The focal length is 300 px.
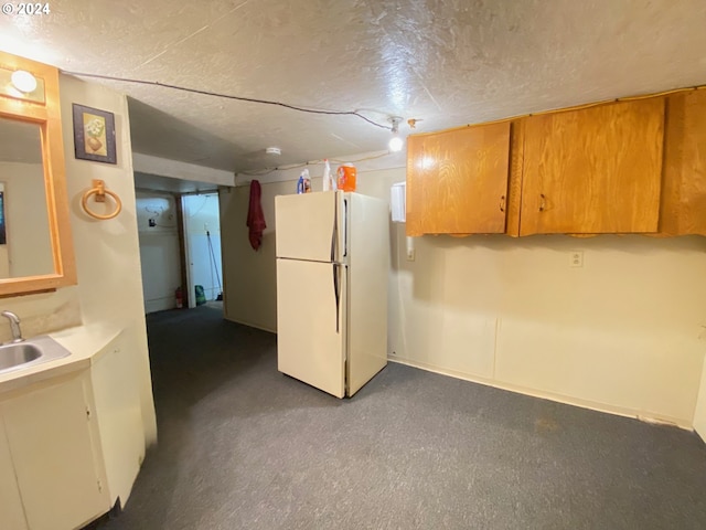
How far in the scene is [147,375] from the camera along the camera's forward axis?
185cm

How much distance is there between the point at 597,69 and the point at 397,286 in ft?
6.67

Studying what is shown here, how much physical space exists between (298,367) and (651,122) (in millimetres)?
2852

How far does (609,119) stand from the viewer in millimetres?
1723

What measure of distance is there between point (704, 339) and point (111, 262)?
362cm

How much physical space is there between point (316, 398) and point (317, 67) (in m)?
2.24

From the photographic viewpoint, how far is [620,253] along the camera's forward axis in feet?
6.73

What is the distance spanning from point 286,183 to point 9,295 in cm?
260

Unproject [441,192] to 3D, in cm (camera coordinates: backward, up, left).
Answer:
(-221, 53, -66)

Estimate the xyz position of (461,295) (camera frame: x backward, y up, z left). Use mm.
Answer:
(-2637, -267, -956)

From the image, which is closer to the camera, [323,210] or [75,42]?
[75,42]

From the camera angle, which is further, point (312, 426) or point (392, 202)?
point (392, 202)

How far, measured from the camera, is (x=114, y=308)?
1673mm

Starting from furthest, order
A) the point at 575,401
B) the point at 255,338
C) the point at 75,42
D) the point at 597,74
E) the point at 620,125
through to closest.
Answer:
the point at 255,338
the point at 575,401
the point at 620,125
the point at 597,74
the point at 75,42

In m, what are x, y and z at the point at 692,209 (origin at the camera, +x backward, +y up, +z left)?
(-1.62, 0.30, -1.83)

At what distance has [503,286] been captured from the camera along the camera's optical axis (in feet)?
8.04

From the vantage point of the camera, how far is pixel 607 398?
2.19 m

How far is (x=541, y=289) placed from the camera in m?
2.32

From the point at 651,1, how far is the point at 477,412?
2312 millimetres

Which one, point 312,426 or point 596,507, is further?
point 312,426

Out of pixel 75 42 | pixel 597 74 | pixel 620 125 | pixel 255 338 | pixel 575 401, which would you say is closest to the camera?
pixel 75 42

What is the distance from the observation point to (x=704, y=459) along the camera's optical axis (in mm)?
1739

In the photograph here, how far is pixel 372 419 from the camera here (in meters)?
2.15
